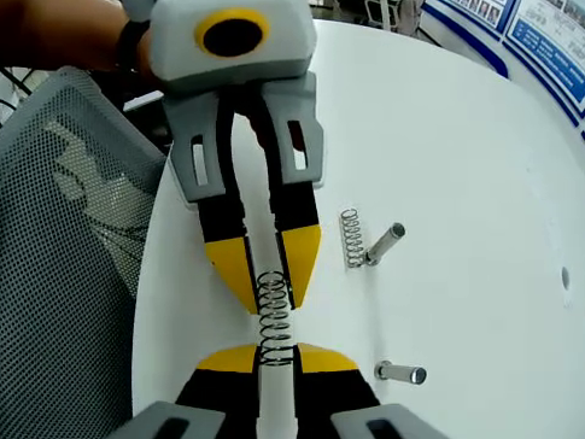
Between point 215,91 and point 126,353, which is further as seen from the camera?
point 126,353

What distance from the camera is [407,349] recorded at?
0.595 ft

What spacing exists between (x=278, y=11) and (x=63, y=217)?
0.211 meters

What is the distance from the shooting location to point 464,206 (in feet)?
0.842

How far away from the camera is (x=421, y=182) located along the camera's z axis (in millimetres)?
266

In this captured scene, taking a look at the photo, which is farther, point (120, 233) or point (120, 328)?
point (120, 233)

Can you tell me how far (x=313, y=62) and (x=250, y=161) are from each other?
10.01 inches

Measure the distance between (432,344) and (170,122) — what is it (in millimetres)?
259

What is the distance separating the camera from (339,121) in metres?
0.302

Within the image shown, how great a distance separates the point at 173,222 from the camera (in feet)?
0.727

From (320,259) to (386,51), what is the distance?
19.70 inches

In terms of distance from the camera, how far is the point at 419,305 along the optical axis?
20.0cm

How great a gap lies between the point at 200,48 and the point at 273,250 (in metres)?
0.168

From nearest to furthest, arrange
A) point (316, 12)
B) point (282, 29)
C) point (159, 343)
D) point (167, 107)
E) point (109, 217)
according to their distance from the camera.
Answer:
1. point (282, 29)
2. point (167, 107)
3. point (159, 343)
4. point (109, 217)
5. point (316, 12)

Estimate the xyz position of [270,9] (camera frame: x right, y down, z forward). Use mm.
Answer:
(-6, -73, 66)

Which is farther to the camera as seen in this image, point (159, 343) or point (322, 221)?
point (322, 221)

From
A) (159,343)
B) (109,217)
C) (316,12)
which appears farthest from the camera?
(316,12)

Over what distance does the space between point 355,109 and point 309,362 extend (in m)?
0.318

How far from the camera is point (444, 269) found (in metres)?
0.218

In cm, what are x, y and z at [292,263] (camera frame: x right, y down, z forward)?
(0.0, 2.2, 12.7)

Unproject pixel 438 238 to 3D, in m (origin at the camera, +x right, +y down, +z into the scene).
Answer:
(0.152, 0.019, 0.234)

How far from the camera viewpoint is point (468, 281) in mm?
213

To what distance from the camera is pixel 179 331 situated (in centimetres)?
17.6
